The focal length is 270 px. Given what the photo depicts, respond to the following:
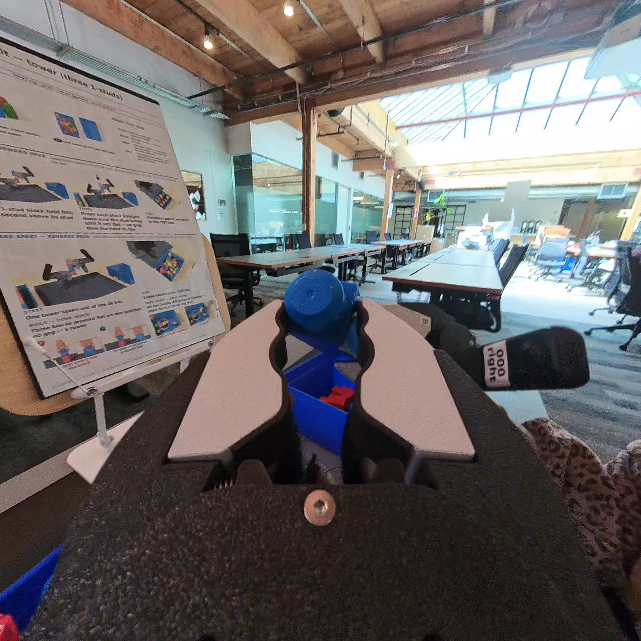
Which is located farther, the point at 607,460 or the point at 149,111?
the point at 607,460

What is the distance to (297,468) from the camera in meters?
0.44

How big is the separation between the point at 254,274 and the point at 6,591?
3417mm

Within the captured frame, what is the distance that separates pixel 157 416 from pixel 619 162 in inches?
288.19

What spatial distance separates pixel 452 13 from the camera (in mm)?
3071

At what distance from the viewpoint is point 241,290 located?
336.5 centimetres

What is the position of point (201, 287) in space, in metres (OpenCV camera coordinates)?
(-0.232, -0.065, 0.524)

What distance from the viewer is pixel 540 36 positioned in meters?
2.92

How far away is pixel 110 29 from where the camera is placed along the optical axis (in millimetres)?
3310

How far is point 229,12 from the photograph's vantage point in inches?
113.02

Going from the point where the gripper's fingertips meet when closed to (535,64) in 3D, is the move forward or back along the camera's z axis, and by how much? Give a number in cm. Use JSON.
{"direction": "forward", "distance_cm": 293.9}

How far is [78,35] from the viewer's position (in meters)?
3.12

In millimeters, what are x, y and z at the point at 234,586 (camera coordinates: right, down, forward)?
(-13, 40, 41)

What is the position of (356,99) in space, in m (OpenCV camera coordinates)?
(0.525, -3.265, 3.969)

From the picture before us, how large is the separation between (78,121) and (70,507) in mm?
544

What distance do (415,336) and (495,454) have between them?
0.05 metres

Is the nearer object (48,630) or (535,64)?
(48,630)

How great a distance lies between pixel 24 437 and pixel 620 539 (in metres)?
2.22

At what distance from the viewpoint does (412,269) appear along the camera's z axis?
2314mm

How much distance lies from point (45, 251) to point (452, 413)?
479mm

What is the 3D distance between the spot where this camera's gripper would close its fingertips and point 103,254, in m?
0.41

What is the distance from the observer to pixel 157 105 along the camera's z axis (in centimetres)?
49.0

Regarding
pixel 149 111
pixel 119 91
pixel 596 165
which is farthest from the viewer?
pixel 596 165

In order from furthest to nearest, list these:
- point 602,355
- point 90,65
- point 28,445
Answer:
point 90,65, point 602,355, point 28,445

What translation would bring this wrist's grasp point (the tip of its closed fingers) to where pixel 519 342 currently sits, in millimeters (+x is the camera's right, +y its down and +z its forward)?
(163, 27, 76)

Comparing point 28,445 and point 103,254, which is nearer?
point 103,254

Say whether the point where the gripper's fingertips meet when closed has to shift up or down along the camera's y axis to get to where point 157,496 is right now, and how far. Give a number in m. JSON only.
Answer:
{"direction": "down", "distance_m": 0.045}
